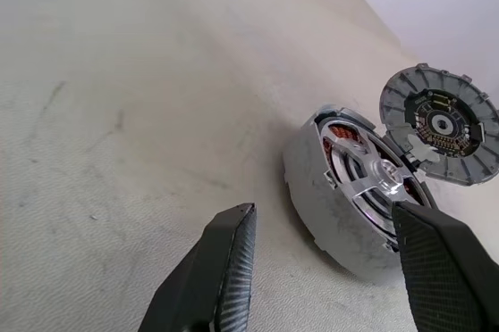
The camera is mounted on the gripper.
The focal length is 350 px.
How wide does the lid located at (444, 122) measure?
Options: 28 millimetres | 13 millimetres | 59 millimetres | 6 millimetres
59 millimetres
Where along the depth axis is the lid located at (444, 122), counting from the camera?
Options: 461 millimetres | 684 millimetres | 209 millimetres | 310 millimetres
209 millimetres
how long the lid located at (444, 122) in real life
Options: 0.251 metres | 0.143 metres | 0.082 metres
0.082 metres
